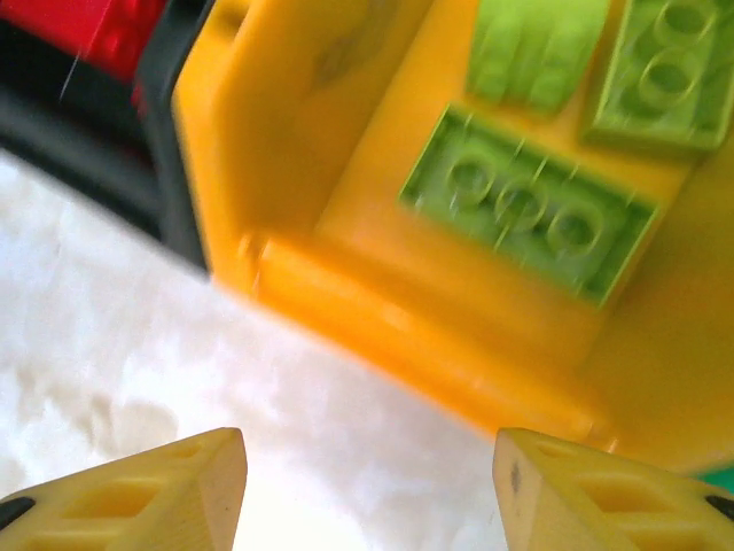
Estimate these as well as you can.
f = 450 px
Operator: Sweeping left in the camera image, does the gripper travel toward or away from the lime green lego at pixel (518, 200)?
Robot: away from
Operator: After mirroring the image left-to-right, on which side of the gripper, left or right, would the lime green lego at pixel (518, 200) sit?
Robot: left
